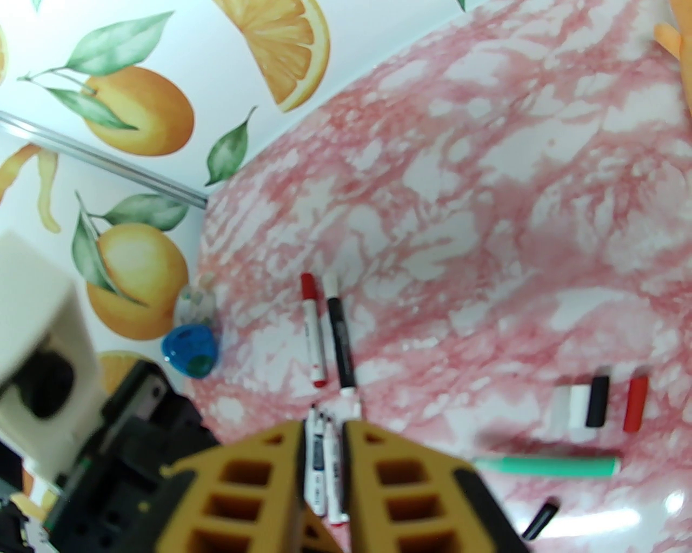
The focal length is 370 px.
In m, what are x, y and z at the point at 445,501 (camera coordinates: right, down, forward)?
(0.021, 0.043, 0.050)

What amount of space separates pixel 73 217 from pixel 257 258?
0.48 m

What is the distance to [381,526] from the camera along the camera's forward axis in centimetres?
4.5

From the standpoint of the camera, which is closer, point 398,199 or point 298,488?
point 298,488

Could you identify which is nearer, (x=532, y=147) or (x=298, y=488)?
(x=298, y=488)

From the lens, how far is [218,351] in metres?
0.59

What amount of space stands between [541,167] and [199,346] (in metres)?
0.56

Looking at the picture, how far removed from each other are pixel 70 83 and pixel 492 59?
0.73 m

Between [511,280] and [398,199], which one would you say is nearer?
[511,280]

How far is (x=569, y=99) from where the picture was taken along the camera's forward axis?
254 millimetres

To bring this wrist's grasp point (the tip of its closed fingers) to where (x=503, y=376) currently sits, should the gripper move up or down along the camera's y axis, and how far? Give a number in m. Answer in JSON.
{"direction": "down", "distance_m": 0.043}

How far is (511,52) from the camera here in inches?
12.36

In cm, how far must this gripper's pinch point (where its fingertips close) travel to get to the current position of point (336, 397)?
29.9

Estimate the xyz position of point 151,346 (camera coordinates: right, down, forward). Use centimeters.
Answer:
(-39.3, 19.6, 73.0)

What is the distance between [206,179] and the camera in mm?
839

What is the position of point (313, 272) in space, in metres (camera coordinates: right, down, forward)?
(-0.014, 0.015, 0.463)

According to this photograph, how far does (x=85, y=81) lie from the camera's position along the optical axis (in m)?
0.51

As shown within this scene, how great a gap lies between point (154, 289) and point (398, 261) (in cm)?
62.8

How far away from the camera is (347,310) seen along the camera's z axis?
0.40 meters

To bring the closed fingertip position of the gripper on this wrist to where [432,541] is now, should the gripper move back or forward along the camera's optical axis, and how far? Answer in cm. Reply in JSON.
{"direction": "back", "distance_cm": 4.3}

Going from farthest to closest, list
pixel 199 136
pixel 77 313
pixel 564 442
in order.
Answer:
1. pixel 199 136
2. pixel 564 442
3. pixel 77 313

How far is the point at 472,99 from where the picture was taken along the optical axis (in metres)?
0.34

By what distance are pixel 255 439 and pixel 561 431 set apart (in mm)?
240

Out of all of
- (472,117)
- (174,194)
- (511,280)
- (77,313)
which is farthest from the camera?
(174,194)

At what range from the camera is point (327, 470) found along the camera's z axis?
0.33 m

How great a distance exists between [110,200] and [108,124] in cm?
19.0

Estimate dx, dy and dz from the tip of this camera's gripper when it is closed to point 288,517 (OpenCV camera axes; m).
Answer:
(-0.009, 0.000, -0.036)
